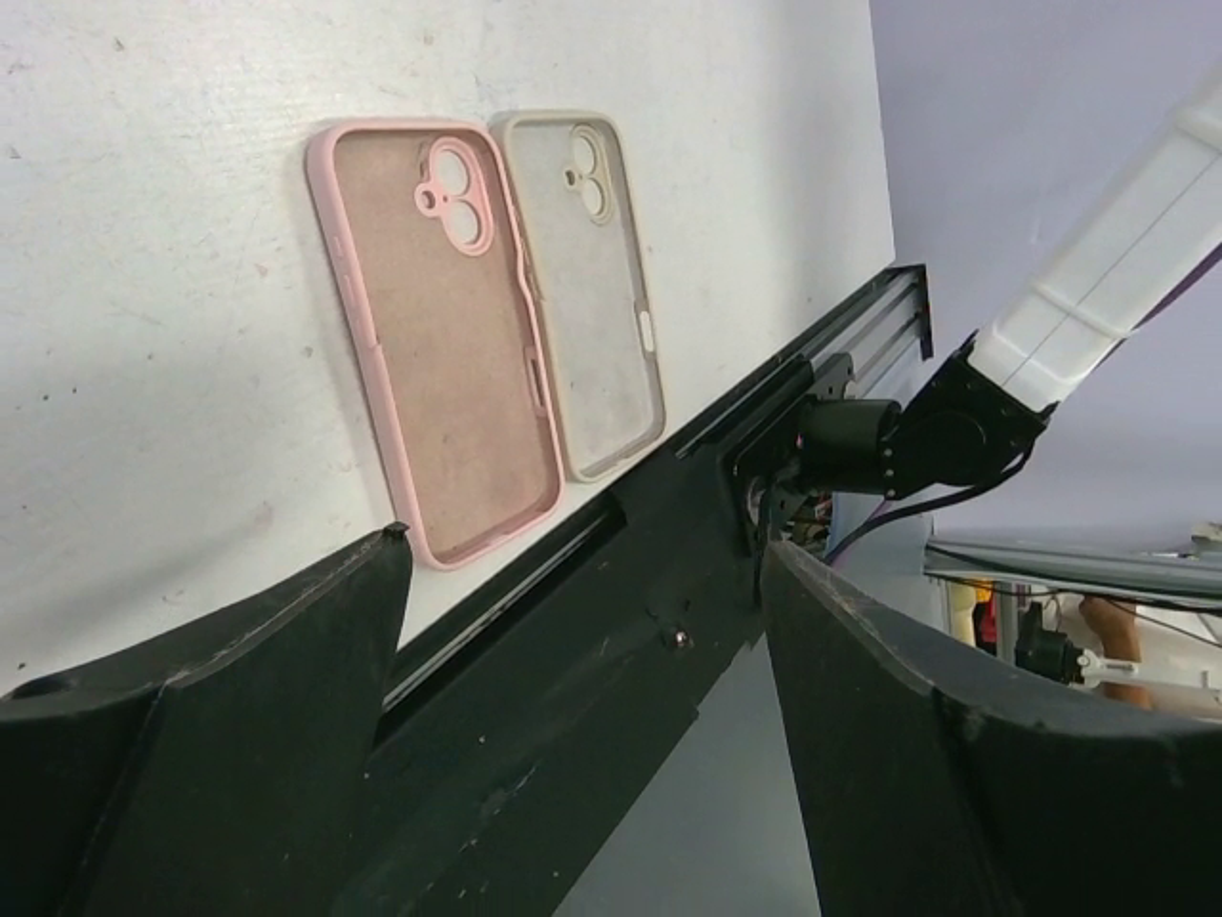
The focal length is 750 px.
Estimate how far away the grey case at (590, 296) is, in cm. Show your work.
Real size ≈ 15.6 cm
Edge pixels: (550, 111), (626, 460)
Size in the image = √((626 - 550)² + (460 - 111)²) = 357 px
Distance = focal length · real size / size in the image = 750 · 15.6 / 357 = 32.8 cm
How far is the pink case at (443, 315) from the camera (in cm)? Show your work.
Real size ≈ 15.5 cm
Edge pixels: (392, 120), (503, 542)
Size in the image = √((503 - 392)² + (542 - 120)²) = 436 px
Distance = focal length · real size / size in the image = 750 · 15.5 / 436 = 26.7 cm
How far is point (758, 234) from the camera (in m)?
0.462
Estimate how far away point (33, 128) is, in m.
0.175
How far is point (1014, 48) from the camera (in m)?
0.588
